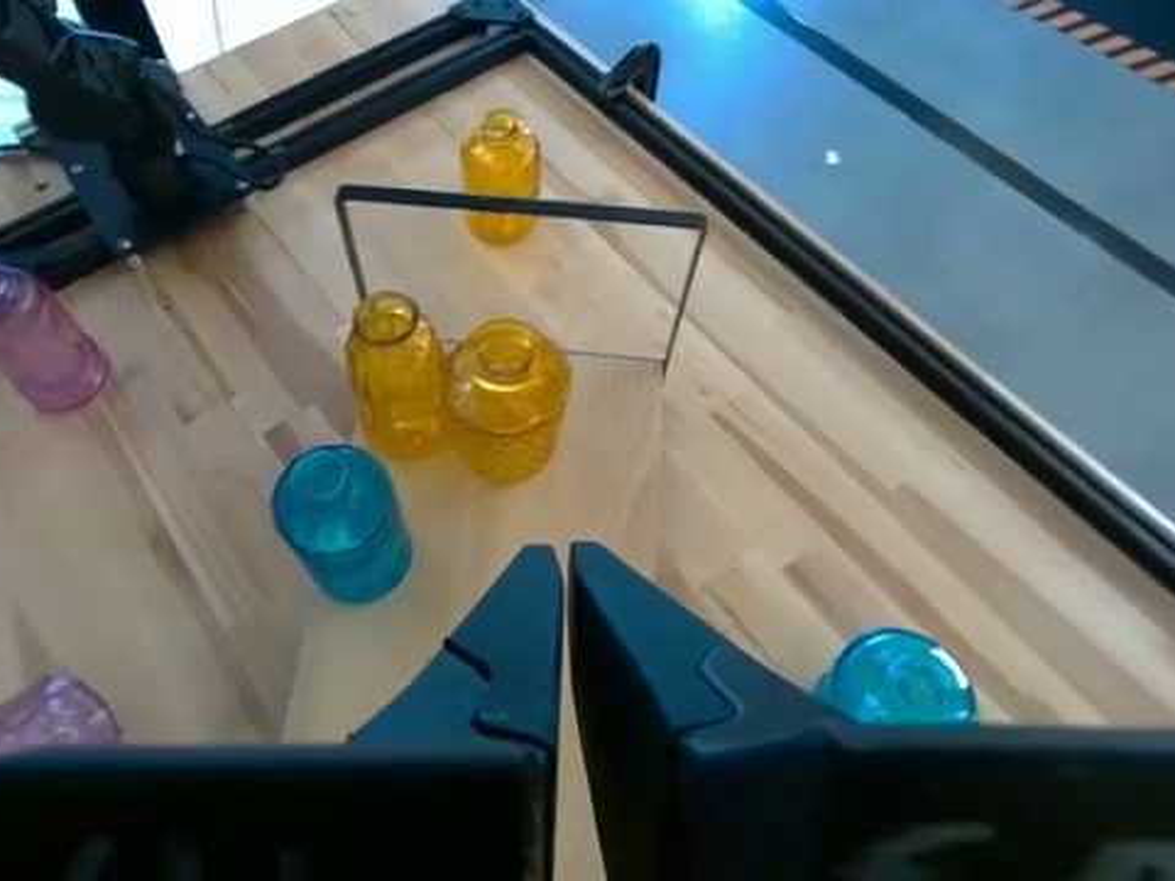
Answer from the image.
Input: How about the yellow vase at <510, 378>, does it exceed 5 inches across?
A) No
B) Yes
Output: A
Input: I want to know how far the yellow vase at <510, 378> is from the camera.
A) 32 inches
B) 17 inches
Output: B
